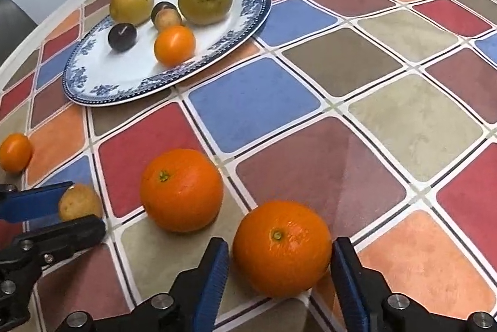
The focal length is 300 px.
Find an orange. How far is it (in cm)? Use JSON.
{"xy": [281, 247], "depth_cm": 10.4}
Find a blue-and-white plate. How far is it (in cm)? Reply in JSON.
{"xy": [99, 75], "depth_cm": 22.7}
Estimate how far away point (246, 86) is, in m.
0.198
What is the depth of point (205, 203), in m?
0.128
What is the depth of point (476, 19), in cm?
23.4
